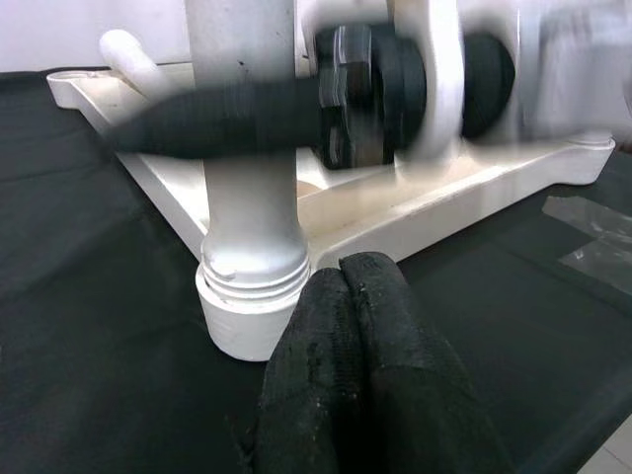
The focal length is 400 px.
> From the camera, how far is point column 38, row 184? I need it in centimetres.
31.3
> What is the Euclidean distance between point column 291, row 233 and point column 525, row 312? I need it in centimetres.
14.8
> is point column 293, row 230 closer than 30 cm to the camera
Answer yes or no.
yes
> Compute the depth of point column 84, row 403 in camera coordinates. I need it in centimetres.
16.8
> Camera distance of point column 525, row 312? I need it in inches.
8.8
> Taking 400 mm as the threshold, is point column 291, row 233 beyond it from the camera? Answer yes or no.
no
